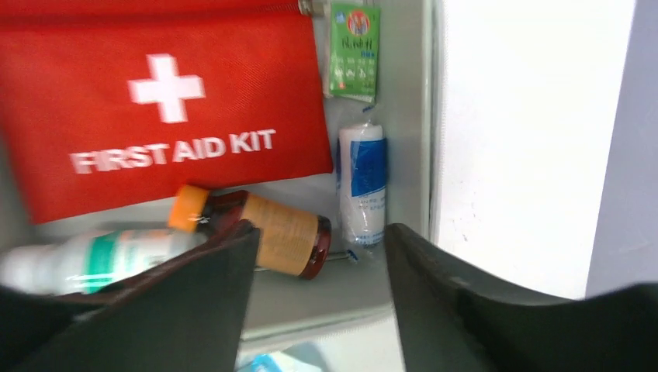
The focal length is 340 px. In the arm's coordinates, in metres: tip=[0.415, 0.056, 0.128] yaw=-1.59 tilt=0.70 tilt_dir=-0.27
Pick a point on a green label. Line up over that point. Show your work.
Green label: pixel (354, 18)
Spot straight below the gripper: (295, 183)
Gap right in the picture ~ 0.036 m
Gap up in the picture ~ 0.108 m
Picture right, in the arm's axes = (cos(yaw), sin(yaw)) = (cos(-1.59), sin(-1.59)) = (-0.019, -1.000)
Picture up, in the arm's axes = (-sin(yaw), cos(yaw)) = (1.000, -0.019)
Move = gap right * picture right + gap up * picture up = 0.036 * (-0.019, -1.000) + 0.108 * (1.000, -0.019) = (0.107, -0.038) m
Target = tip + move = (0.415, 0.056) + (0.107, -0.038) = (0.522, 0.018) m
Length of the move = sqrt(0.107**2 + (-0.038)**2) = 0.114 m
Lined up to begin with (within 0.02 m)? 0.114 >= 0.02, so no
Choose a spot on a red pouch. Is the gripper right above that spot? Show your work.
Red pouch: pixel (161, 92)
Spot straight below the gripper: (295, 183)
Gap right in the picture ~ -0.079 m
Gap up in the picture ~ 0.060 m
Picture right, in the arm's axes = (cos(yaw), sin(yaw)) = (cos(-1.59), sin(-1.59)) = (-0.019, -1.000)
Picture up, in the arm's axes = (-sin(yaw), cos(yaw)) = (1.000, -0.019)
Move = gap right * picture right + gap up * picture up = -0.079 * (-0.019, -1.000) + 0.060 * (1.000, -0.019) = (0.062, 0.078) m
Target = tip + move = (0.415, 0.056) + (0.062, 0.078) = (0.477, 0.134) m
Length of the move = sqrt(0.062**2 + 0.078**2) = 0.100 m
Lined up (within 0.02 m)? 0.100 >= 0.02, so no
